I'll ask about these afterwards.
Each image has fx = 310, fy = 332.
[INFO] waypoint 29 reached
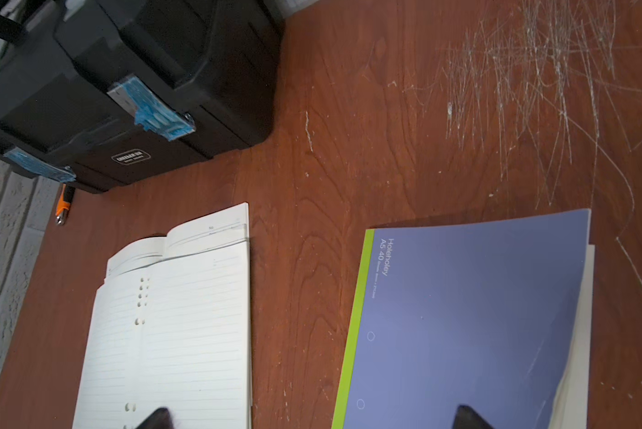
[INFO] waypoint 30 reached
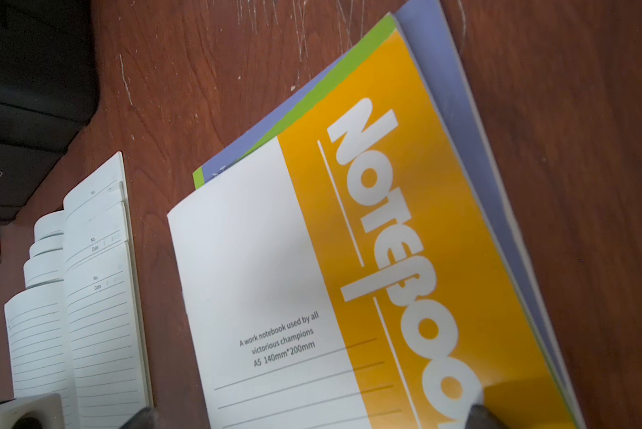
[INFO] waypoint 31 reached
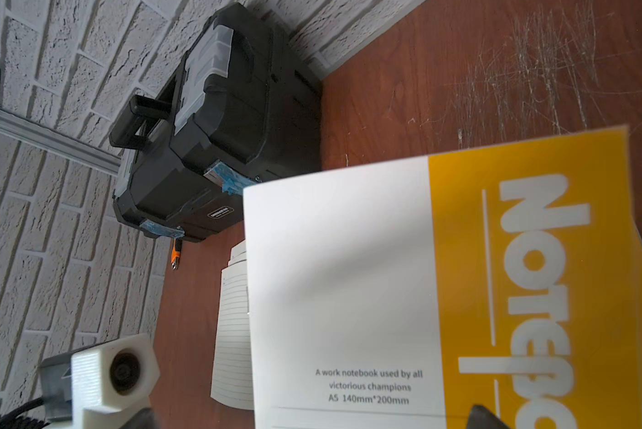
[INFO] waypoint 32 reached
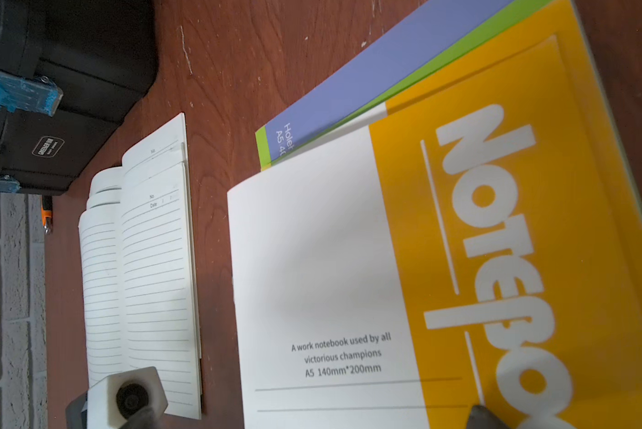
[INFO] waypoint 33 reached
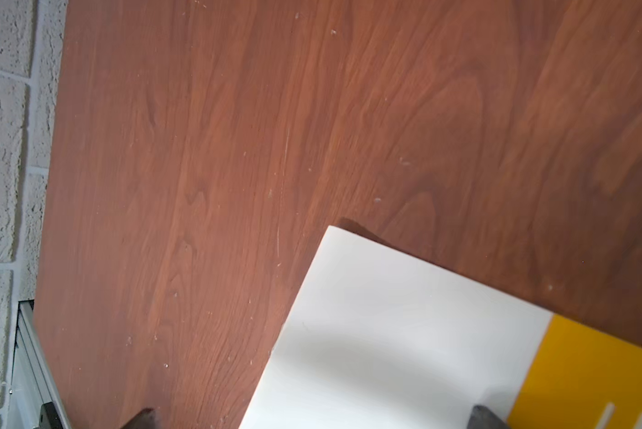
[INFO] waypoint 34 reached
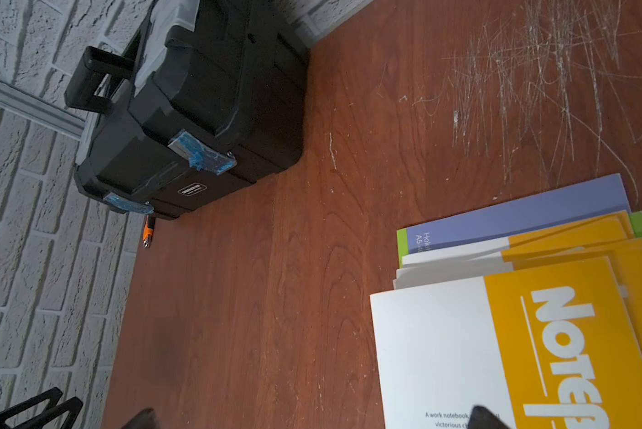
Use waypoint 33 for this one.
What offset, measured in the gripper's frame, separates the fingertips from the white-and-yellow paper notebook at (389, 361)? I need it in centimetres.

2.6cm right, then 0.4cm up, then 2.1cm forward

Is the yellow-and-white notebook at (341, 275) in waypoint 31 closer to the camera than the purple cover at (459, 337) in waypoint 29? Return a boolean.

True

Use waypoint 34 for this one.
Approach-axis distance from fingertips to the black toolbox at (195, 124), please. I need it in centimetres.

28.2cm

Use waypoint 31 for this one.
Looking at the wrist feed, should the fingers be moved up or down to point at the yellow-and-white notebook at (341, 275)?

Up

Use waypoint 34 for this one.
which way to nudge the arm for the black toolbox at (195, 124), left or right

Left

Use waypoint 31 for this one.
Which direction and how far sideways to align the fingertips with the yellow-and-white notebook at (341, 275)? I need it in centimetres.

1.0cm right

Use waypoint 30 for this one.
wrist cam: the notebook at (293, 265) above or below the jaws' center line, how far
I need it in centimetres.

1.9cm up

